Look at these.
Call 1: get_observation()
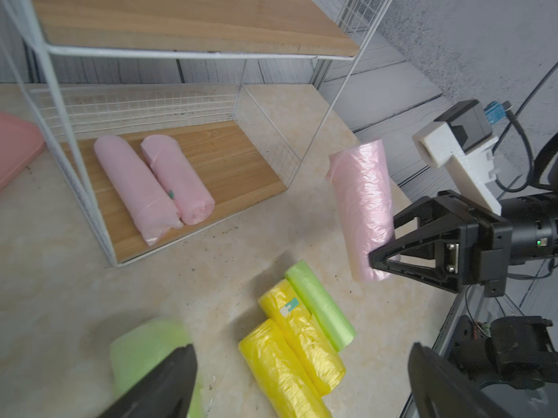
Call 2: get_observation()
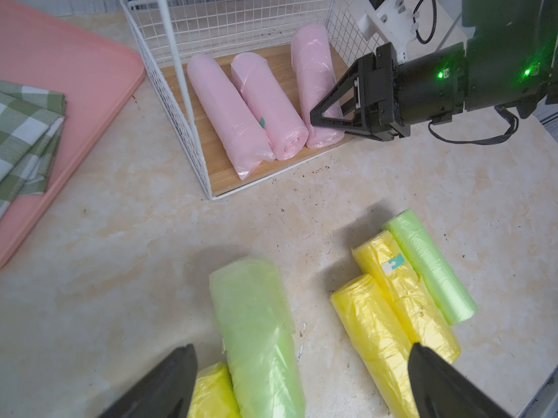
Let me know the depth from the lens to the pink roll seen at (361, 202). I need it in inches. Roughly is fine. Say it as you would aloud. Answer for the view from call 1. Eight inches
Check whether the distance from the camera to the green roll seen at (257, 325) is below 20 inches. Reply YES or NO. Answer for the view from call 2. YES
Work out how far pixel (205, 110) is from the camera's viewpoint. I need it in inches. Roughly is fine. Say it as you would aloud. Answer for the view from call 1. Eighteen inches
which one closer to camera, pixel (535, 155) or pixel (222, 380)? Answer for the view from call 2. Pixel (222, 380)
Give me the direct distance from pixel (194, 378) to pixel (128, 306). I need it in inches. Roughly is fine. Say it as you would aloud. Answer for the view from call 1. Nine inches
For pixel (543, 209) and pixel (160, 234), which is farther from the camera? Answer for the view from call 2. Pixel (543, 209)
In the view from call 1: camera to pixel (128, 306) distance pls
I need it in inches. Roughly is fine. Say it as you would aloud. Eleven inches
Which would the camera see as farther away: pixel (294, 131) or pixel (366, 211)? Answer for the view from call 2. Pixel (366, 211)
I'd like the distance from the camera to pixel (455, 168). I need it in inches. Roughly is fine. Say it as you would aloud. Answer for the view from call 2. Fourteen inches
